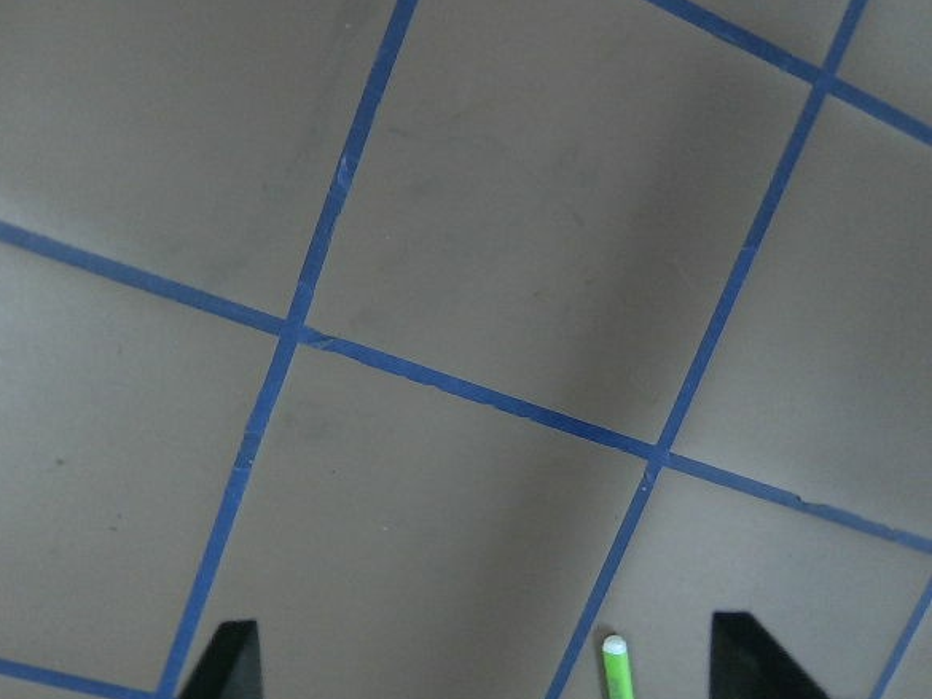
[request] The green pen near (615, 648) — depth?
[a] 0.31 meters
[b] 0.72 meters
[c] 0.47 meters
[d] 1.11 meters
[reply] c
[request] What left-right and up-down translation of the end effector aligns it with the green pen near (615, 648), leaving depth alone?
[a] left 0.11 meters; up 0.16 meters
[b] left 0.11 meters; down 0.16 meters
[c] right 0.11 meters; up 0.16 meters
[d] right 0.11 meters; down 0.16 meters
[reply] d
